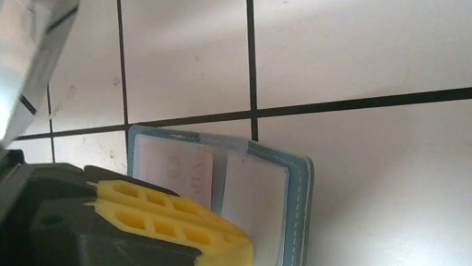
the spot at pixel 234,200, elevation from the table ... 18 millimeters
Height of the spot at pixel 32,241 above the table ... 107 millimeters
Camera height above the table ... 149 millimeters
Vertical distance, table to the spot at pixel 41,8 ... 110 millimeters
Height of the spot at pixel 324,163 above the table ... 0 millimeters
